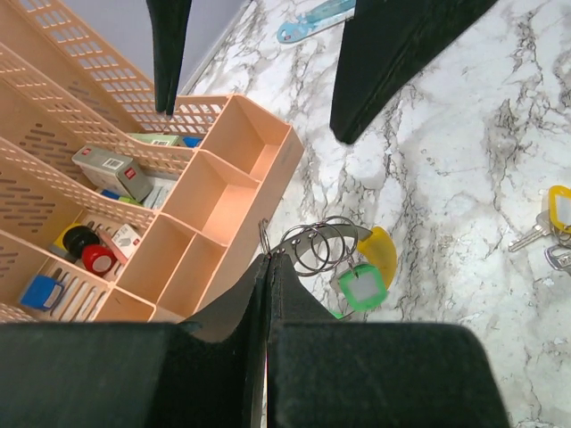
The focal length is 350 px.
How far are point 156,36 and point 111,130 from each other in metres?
0.38

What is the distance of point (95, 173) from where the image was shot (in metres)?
0.48

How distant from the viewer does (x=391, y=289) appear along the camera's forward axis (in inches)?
12.18

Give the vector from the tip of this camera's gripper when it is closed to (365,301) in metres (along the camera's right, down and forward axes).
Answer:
(0.046, 0.024, 0.029)

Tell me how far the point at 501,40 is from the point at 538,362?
14.06 inches

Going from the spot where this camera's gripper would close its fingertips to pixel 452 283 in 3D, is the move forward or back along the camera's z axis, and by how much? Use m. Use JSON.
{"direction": "forward", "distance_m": 0.142}

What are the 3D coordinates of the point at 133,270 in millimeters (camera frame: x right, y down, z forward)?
(-148, 49, 331)

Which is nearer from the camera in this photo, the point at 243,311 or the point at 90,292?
the point at 243,311

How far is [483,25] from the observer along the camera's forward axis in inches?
16.88

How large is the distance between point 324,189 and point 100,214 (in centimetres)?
33.4

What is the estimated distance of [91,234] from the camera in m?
0.48

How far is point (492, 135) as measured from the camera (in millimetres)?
347

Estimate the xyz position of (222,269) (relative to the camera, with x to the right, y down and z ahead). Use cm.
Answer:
(-6.6, 5.1, 34.7)

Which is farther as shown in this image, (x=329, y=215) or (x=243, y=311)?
(x=329, y=215)

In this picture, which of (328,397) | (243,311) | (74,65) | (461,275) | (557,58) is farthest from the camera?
(74,65)

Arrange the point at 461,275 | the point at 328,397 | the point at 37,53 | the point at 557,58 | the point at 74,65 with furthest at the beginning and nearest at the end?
the point at 74,65 → the point at 37,53 → the point at 557,58 → the point at 461,275 → the point at 328,397

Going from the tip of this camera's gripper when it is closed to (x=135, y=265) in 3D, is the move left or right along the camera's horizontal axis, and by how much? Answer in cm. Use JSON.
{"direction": "left", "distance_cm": 13.9}

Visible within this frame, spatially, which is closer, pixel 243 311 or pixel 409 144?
pixel 243 311

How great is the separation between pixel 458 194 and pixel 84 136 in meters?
0.49

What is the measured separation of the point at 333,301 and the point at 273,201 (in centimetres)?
13.6

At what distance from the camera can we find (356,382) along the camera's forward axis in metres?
0.03

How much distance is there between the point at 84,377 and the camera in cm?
3.0

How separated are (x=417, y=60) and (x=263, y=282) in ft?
0.30

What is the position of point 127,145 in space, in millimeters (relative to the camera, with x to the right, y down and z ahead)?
(-209, -94, 449)

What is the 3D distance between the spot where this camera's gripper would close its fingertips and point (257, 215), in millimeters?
233

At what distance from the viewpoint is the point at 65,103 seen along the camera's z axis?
16.11 inches

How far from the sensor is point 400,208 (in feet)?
1.14
